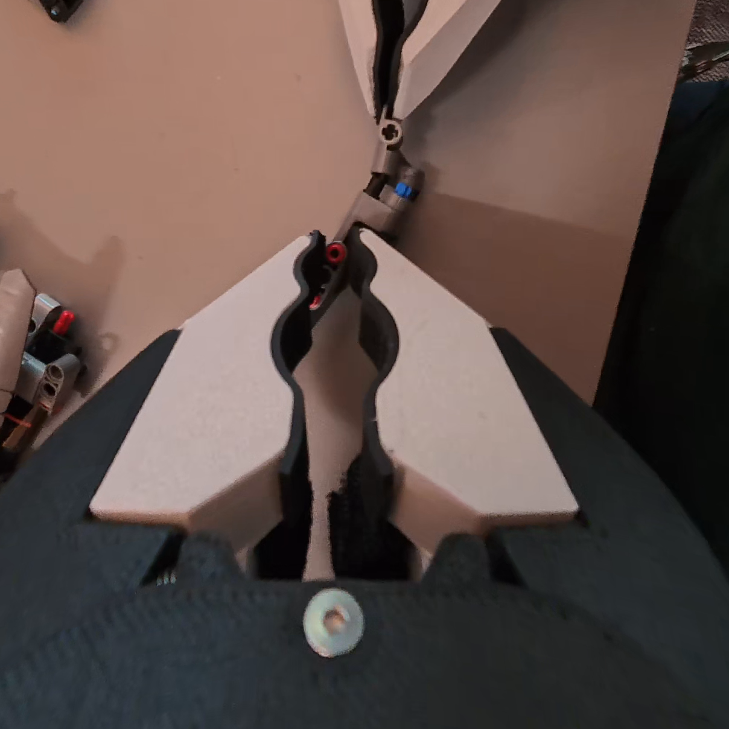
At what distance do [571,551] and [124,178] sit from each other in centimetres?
17.7

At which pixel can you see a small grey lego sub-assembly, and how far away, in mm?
(379, 201), 139 mm

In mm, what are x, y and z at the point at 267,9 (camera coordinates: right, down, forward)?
(-35, -126, 151)

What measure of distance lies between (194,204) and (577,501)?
0.151 metres

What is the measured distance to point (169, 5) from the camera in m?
0.153

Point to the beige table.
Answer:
[197, 81]

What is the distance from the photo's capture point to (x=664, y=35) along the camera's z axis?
5.76 inches

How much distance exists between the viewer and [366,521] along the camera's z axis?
178 millimetres

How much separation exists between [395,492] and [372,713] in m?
0.028

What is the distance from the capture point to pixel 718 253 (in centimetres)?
13.9

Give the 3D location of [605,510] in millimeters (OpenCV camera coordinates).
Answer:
(31, 18, 69)

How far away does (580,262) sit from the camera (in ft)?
0.527

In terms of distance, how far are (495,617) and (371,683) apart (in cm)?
1.4

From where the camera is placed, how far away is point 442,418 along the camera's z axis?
79 mm

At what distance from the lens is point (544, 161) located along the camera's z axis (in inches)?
6.13

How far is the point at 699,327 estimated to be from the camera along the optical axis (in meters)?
0.141
